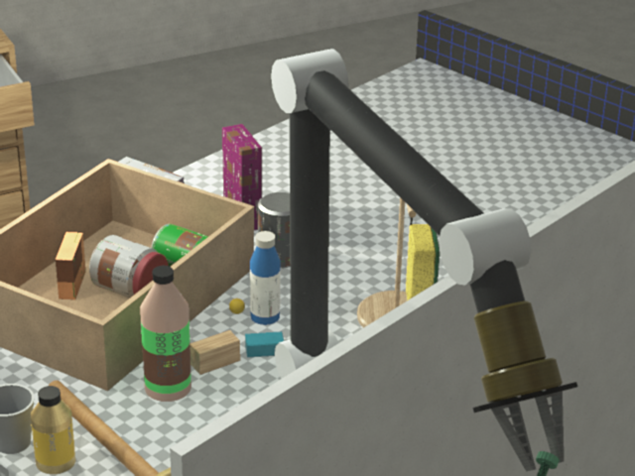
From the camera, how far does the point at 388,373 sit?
6.374 feet

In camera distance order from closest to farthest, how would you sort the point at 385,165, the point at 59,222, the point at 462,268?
the point at 462,268
the point at 385,165
the point at 59,222

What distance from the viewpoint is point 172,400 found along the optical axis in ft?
7.09

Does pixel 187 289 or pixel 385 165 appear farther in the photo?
pixel 187 289

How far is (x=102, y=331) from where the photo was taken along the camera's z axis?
2123 mm

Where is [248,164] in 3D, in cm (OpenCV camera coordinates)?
(-11.7, -12.6, 249.8)

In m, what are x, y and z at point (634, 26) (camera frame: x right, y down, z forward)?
(1.184, -0.791, 5.482)

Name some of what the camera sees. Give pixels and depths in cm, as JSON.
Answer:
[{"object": "bottle", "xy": [265, 281], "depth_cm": 228.7}]

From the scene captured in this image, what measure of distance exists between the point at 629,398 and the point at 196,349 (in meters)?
0.83

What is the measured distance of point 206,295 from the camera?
7.734 ft

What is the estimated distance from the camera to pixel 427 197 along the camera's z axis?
5.406 feet

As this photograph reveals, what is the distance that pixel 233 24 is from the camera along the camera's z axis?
521.1 centimetres

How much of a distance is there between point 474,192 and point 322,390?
94.8 cm

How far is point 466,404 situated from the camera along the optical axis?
2141 millimetres

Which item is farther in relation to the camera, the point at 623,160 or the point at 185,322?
the point at 623,160

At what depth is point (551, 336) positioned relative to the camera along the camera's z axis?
2.26m

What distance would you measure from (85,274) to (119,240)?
113 mm

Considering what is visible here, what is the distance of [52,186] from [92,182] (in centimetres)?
192.3
